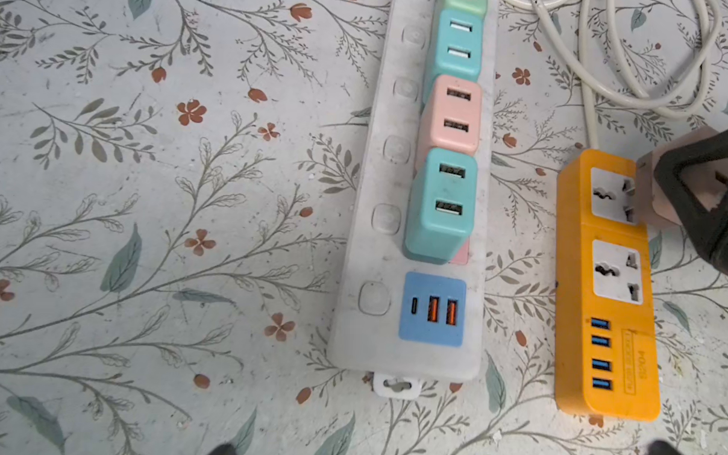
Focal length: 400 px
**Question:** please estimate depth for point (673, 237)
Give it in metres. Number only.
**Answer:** 0.270

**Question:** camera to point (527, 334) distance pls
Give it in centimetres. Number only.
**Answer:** 23.8

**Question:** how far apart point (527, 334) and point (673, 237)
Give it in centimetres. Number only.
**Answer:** 14.7

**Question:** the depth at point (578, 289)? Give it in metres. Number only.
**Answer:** 0.222

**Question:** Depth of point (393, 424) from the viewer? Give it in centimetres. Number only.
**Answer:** 21.7

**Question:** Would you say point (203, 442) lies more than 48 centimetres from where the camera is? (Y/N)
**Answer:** N

